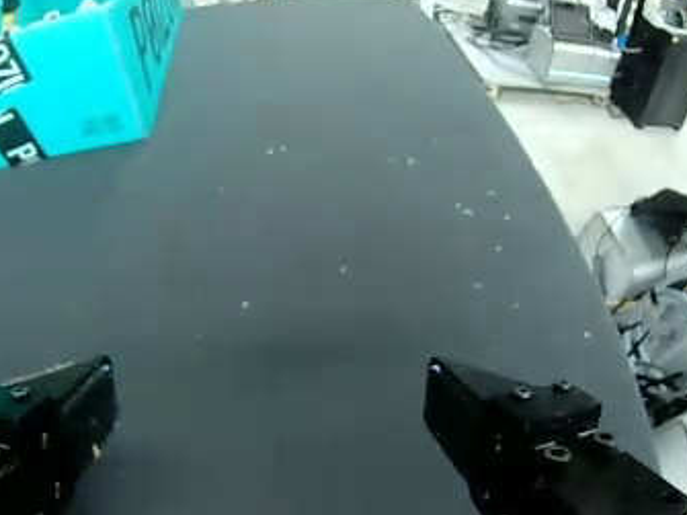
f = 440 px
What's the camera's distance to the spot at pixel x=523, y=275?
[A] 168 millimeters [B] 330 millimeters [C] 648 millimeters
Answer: B
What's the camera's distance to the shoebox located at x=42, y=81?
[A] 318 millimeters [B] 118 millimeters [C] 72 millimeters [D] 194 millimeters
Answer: A
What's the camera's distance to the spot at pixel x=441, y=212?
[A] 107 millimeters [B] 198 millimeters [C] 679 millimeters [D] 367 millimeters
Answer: D
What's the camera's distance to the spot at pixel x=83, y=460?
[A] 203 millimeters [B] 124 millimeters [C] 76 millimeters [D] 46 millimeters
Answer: C
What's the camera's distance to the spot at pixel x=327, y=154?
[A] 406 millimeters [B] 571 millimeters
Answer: A
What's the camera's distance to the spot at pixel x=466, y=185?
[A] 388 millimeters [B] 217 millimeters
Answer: A
